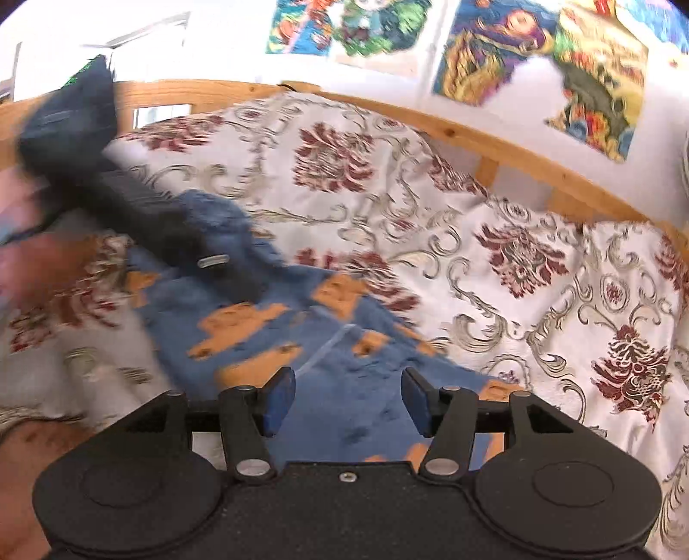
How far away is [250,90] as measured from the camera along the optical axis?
0.637 meters

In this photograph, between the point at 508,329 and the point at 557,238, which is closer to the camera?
the point at 508,329

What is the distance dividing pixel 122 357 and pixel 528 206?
2.596ft

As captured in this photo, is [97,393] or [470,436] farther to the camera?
[97,393]

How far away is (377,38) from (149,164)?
2.321 ft

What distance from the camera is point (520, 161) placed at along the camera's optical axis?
617 mm

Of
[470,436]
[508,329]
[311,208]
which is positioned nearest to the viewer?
[470,436]

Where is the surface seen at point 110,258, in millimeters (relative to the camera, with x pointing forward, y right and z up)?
(258, -241, 39)

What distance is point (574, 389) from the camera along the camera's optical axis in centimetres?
26.8

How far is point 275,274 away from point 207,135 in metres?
0.292

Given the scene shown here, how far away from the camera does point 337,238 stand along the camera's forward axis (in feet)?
1.432

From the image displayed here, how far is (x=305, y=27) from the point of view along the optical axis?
713 mm

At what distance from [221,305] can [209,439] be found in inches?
5.05

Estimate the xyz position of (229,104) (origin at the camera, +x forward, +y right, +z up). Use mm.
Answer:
(605, -273, 438)

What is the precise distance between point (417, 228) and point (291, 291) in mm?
244

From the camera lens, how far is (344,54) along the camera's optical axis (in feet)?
2.353

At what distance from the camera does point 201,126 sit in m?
0.430

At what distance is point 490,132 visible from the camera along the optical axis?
666mm

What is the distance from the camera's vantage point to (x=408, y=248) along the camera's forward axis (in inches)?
17.53

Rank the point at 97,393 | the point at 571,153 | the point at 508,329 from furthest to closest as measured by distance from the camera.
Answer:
the point at 571,153
the point at 508,329
the point at 97,393

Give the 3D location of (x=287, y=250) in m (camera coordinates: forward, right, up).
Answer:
(0.384, -0.074, 0.056)

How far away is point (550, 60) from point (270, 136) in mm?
693

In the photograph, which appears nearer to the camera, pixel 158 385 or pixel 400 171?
pixel 158 385
